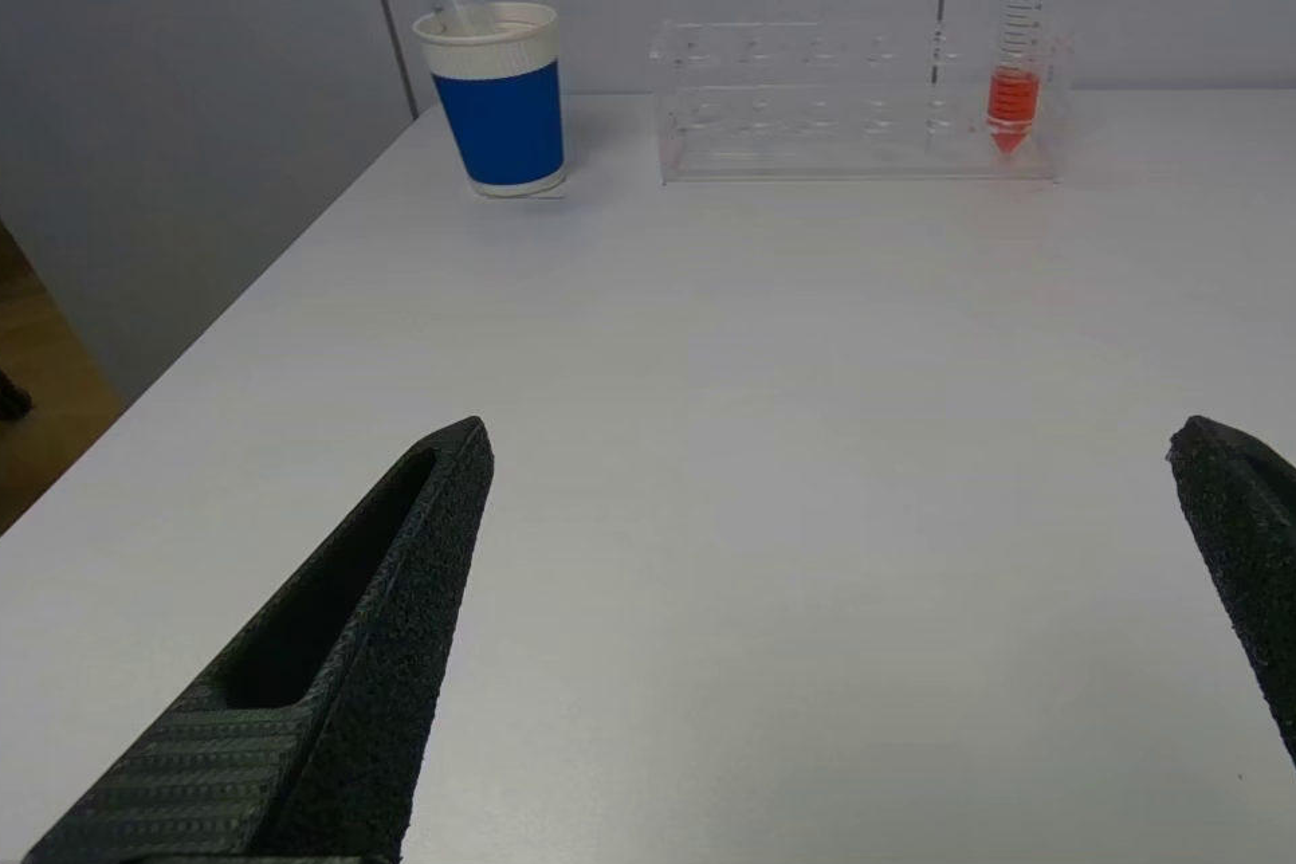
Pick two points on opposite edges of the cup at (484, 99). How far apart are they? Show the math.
Real size ≈ 6.5 cm
Edges: (441, 102), (558, 96)
Apparent size = √((558 − 441)² + (102 − 96)²) = 117 px
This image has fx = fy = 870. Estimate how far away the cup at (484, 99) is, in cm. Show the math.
Distance from the camera = focal length × real size ÷ apparent size = 870 × 6.5 ÷ 117 = 48.3 cm
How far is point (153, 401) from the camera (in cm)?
36.9
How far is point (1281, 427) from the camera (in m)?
0.332
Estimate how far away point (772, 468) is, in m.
0.323
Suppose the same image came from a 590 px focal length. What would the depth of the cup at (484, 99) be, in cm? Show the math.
Distance from the camera = focal length × real size ÷ apparent size = 590 × 6.5 ÷ 117 = 32.8 cm
